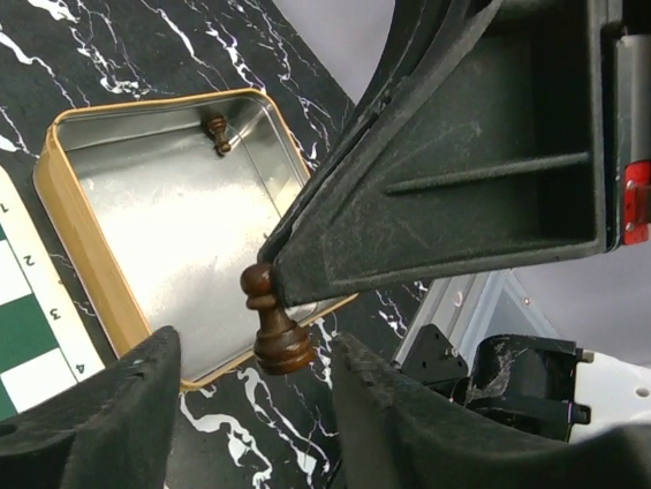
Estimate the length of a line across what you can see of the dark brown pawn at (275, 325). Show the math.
Physical span: about 2.8 cm
Endpoints: (255, 264), (290, 371)
Apparent span = sqrt((290 - 255)^2 + (371 - 264)^2) = 113 px
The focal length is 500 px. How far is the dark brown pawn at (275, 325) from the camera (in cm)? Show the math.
Depth = focal length * physical span / apparent span = 500 * 2.8 / 113 = 12.4 cm
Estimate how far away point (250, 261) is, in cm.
40.1
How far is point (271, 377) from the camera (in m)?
0.38
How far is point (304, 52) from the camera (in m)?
0.53
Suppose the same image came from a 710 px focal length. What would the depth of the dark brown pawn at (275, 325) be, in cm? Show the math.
Depth = focal length * physical span / apparent span = 710 * 2.8 / 113 = 17.6 cm
